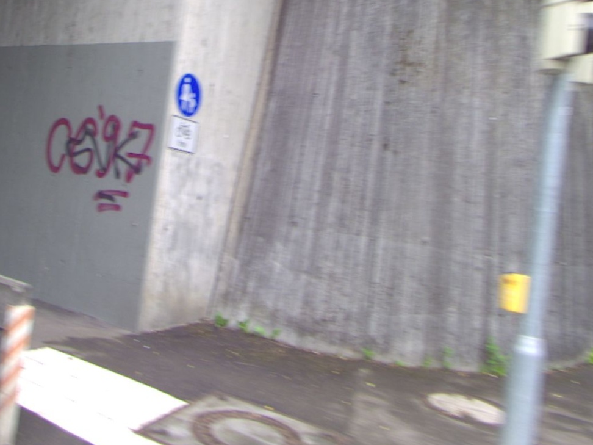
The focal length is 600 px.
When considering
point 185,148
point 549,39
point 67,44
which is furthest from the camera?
point 67,44

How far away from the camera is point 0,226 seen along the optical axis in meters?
6.35

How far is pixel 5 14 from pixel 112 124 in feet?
7.41

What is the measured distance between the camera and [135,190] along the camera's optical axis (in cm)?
549

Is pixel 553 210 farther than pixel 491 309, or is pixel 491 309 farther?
pixel 491 309

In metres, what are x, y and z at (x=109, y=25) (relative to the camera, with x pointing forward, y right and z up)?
(5.73, -1.86, 1.88)

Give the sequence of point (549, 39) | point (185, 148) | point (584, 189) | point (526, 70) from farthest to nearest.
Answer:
1. point (584, 189)
2. point (526, 70)
3. point (185, 148)
4. point (549, 39)

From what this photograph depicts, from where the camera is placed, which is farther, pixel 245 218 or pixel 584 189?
pixel 584 189

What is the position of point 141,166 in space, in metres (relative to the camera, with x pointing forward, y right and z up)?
(5.44, -1.44, 0.49)

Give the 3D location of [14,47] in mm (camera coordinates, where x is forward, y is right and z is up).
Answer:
(6369, -3179, 1893)

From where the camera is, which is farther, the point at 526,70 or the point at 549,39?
the point at 526,70

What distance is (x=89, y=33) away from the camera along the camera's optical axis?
19.2 ft

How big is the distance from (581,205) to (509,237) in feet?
3.98

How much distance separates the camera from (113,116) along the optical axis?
18.6ft

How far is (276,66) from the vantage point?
259 inches

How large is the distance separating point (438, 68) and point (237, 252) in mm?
2753

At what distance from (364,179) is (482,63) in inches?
67.3

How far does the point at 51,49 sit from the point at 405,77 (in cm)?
373

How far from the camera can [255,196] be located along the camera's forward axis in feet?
20.9

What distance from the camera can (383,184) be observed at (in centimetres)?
610

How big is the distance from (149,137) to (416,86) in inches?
108

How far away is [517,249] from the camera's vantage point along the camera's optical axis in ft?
20.9

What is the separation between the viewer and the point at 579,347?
6761 millimetres
